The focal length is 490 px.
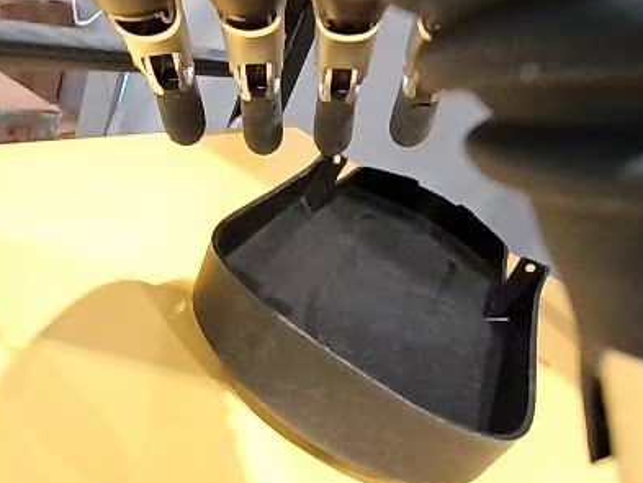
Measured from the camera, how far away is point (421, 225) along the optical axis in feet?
1.337

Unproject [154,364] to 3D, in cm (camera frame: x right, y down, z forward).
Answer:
(-6.0, 4.4, 17.5)

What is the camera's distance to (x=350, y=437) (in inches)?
6.73

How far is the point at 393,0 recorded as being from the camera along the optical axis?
0.217 feet

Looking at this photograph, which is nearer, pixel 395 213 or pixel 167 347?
pixel 167 347

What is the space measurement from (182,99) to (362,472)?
13.9 cm

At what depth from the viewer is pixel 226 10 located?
0.117m

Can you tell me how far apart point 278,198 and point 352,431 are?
16.1 centimetres

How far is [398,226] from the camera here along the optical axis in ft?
1.268

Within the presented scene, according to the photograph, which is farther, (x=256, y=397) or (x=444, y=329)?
(x=444, y=329)

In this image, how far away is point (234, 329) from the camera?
0.608 feet

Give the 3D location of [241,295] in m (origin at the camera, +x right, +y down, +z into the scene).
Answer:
(-0.030, 0.020, 0.186)

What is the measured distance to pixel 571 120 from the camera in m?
0.055

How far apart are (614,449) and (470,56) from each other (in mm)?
56

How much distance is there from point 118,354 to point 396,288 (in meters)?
0.184

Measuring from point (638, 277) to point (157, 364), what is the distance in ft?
0.516

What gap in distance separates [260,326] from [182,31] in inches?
4.06

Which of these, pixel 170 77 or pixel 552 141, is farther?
pixel 170 77

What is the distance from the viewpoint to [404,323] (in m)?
0.284

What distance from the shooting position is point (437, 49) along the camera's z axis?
62 mm

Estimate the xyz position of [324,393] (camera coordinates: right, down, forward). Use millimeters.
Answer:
(1, 52, 170)

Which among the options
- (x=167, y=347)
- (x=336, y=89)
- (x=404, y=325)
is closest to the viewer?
(x=336, y=89)

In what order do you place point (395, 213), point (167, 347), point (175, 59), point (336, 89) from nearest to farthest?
point (175, 59)
point (336, 89)
point (167, 347)
point (395, 213)
